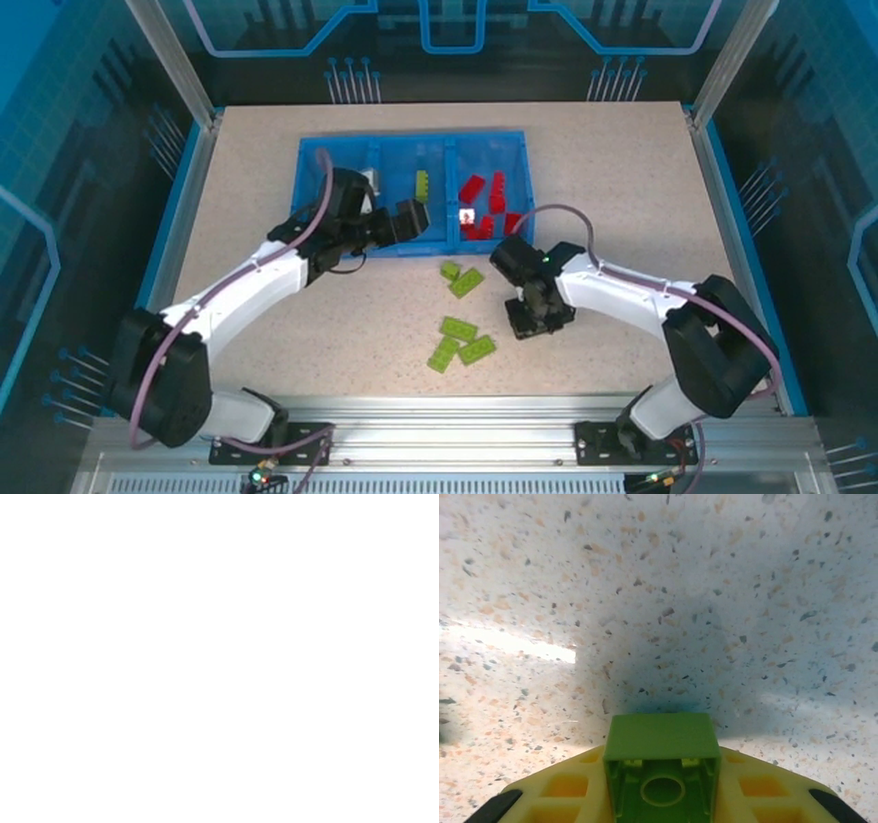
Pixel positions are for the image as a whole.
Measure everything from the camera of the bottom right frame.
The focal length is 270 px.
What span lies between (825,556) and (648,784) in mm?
86

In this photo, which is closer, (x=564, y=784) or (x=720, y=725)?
(x=564, y=784)

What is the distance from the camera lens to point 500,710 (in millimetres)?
95

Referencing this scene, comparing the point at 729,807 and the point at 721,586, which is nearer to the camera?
the point at 729,807

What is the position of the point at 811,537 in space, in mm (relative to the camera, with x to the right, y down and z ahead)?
(43, -35, 75)

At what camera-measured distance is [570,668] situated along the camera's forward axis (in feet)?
0.292

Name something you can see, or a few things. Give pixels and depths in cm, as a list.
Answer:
- green lego (660, 751): 7.2 cm

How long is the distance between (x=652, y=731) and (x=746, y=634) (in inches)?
1.68

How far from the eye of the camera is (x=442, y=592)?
7.7 centimetres

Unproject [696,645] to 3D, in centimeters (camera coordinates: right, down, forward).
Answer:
(1.2, -0.5, 8.7)

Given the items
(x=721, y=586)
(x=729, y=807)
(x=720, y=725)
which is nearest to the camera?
(x=729, y=807)

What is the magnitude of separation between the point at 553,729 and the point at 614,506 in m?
0.077

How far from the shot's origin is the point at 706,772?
0.254ft

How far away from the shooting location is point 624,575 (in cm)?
7.7

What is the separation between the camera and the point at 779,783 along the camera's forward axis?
2.64 inches

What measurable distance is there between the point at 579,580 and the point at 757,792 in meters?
0.077

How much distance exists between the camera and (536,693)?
9.2 centimetres

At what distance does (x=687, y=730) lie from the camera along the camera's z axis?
0.080 m
